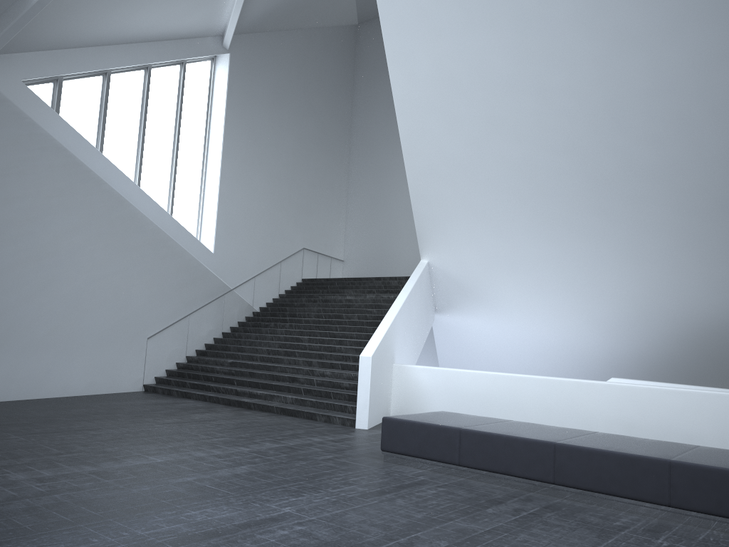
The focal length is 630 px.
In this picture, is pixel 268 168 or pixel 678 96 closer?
pixel 678 96

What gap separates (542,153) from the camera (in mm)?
11737

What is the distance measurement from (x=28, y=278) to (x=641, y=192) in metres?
11.5

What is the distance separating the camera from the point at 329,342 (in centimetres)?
1551

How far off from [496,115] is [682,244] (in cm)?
406

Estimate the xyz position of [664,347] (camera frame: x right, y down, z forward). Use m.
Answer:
(6.41, 1.57, 13.49)

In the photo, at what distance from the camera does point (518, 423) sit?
8.27 metres

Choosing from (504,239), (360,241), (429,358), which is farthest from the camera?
(360,241)

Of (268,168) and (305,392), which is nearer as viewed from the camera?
(305,392)

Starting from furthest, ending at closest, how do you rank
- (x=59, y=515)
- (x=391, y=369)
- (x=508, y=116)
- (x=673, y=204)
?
1. (x=391, y=369)
2. (x=508, y=116)
3. (x=673, y=204)
4. (x=59, y=515)

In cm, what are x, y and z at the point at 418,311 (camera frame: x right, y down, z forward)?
(132, 94, 1552)

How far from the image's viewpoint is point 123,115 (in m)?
15.4

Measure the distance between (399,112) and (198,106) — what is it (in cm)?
730

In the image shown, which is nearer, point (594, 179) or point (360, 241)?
point (594, 179)

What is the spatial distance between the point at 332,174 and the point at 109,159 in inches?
428

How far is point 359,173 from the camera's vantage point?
25.6m

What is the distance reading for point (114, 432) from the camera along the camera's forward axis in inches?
359

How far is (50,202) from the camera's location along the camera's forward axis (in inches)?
502

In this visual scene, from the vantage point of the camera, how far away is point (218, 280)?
17980 mm

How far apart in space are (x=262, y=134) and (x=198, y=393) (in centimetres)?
932

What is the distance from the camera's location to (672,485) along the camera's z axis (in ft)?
19.7

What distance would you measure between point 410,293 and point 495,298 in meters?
2.80

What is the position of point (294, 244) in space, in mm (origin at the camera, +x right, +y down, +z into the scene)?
(-2437, -1002, 21936)
